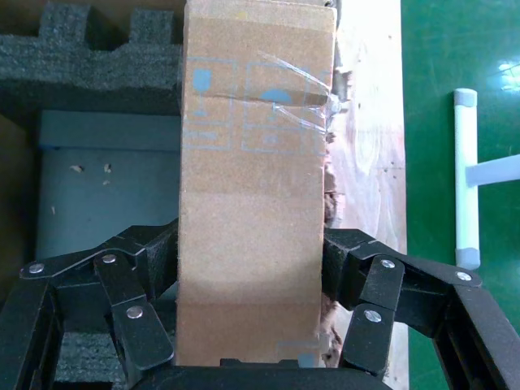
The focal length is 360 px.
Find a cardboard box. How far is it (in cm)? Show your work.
Position in the image: (251, 153)
Edges: (181, 181), (323, 185)
Apparent size = √((323 − 181)² + (185 − 181)²) = 142 px
Actual size ≈ 4.8 cm
Depth = focal length × actual size ÷ apparent size = 360 × 4.8 ÷ 142 = 12.2 cm
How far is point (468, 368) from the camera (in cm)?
8.5
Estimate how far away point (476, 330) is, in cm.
8.3
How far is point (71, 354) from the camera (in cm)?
28.6
